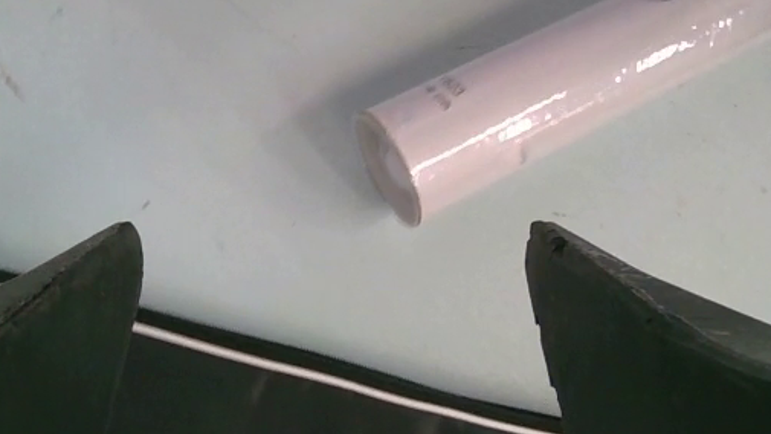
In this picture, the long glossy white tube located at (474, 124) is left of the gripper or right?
right
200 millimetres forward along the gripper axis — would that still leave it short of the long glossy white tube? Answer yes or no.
no
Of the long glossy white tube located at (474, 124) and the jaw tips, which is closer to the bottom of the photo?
the jaw tips
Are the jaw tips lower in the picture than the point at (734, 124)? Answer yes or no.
yes
